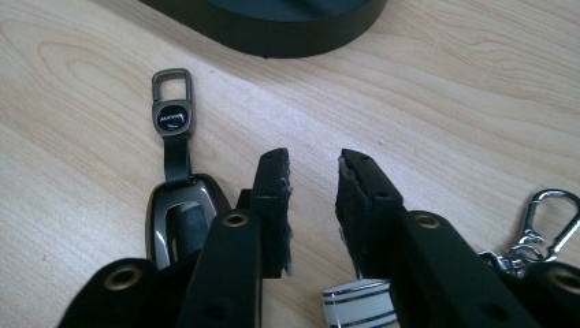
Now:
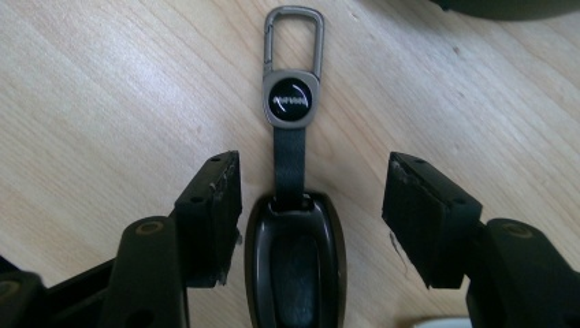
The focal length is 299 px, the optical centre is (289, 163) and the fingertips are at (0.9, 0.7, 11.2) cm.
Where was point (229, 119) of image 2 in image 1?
[133, 146]
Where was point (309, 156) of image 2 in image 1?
[195, 159]
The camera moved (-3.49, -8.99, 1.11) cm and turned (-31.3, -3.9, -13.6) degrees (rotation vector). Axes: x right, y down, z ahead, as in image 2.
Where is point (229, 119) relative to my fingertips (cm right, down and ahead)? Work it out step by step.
Same point in image 1: (133, 146)
Lens distortion: small
Corrected for the turn = (133, 146) rotated by (31.3, 3.9, 13.6) degrees = (156, -84)
Shift in y = -84 − 119 = -203 px
Pixels from centre = -84 − 163 = -247 px
Depth = (focal length × move down − pixels from centre × move ahead) / shift = (299 × (-8.99) − (-247) × 1.11) / (-203) = (-2688.01 − (-274.17)) / (-203) = -2413.84 / (-203) = 11.9 cm
Right of the camera = (x − centre x) × depth / focal length = (229 − 289) × 11.9 / 299 = -2.4 cm
Down from the camera = (y − centre y) × depth / focal length = (119 − 163) × 11.9 / 299 = -1.8 cm
From the fingertips = (right, down, depth) − fingertips = (-2.4, -1.8, 11.9) − (0.9, 0.7, 11.2) = (-3.3, -2.5, 0.7) cm
Would closing now pinch that exact spot? no
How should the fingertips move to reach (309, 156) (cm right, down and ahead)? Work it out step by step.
Same point in image 1: (195, 159)
Lens distortion: small
Corrected for the turn = (195, 159) rotated by (31.3, 3.9, 13.6) degrees = (227, -47)
Shift in y = -47 − 156 = -203 px
Pixels from centre = -47 − 163 = -210 px
Depth = (focal length × move down − pixels from centre × move ahead) / shift = (299 × (-8.99) − (-210) × 1.11) / (-203) = (-2688.01 − (-233.1)) / (-203) = -2454.91 / (-203) = 12.1 cm
Right of the camera = (x − centre x) × depth / focal length = (309 − 289) × 12.1 / 299 = 0.8 cm
Down from the camera = (y − centre y) × depth / focal length = (156 − 163) × 12.1 / 299 = -0.3 cm
From the fingertips = (right, down, depth) − fingertips = (0.8, -0.3, 12.1) − (0.9, 0.7, 11.2) = (-0.1, -1.0, 0.9) cm
Would closing now pinch that exact spot? maybe
